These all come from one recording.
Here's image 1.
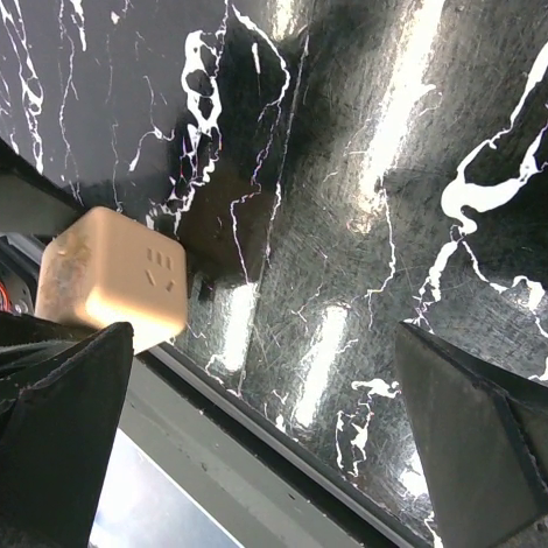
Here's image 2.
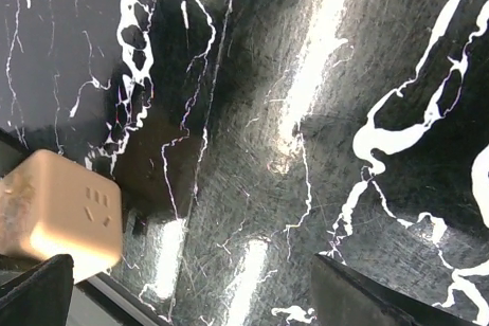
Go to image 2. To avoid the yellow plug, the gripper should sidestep right.
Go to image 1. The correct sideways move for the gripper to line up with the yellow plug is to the left.
